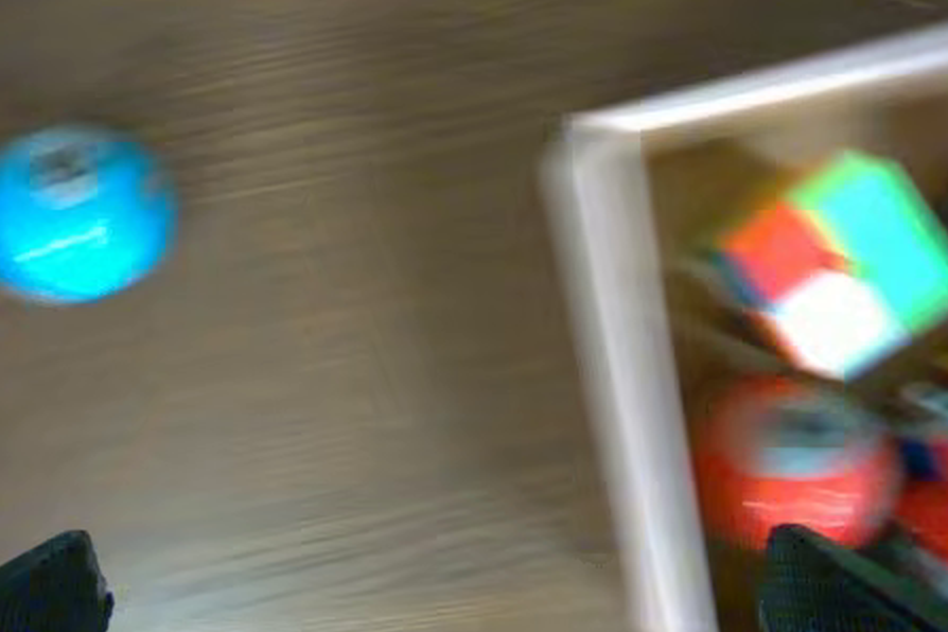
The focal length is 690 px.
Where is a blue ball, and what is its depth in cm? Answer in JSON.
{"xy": [71, 196], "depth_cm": 22.7}
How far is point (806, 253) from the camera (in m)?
0.211
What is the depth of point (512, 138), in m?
0.265
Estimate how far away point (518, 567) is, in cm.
28.1
